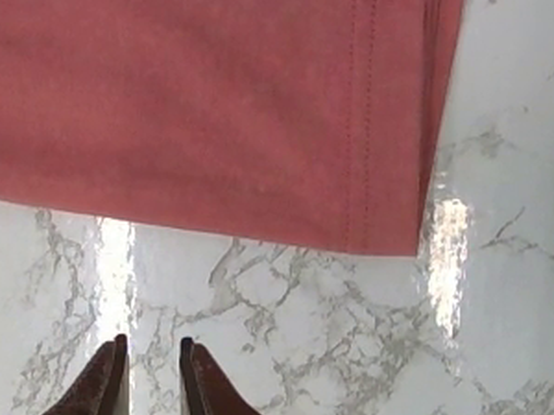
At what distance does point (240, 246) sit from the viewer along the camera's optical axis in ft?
0.807

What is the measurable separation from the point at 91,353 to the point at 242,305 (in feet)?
0.198

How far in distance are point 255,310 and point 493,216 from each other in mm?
81

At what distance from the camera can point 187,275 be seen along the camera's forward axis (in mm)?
250

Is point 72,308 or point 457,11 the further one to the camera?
point 72,308

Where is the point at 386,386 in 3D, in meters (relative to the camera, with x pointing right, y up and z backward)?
(0.036, -0.060, -0.245)

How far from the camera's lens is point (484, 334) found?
240mm

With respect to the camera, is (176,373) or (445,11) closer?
(445,11)

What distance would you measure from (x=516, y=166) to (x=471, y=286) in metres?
0.039

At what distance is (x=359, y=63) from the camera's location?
0.232 meters

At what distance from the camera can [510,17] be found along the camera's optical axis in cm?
22.9

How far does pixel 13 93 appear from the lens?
0.248 m

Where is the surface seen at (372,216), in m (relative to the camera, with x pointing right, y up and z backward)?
(0.029, -0.003, -0.236)

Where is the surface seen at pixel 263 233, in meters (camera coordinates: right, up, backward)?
(-0.005, -0.009, -0.243)

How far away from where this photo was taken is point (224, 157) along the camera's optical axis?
0.791 ft

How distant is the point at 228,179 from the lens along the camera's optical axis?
242 millimetres

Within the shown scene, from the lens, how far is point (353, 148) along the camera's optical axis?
23.5cm

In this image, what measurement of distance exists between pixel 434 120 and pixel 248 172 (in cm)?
6.0

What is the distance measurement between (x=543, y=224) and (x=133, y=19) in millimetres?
145

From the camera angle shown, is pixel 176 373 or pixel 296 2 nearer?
pixel 296 2

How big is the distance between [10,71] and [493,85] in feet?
0.522
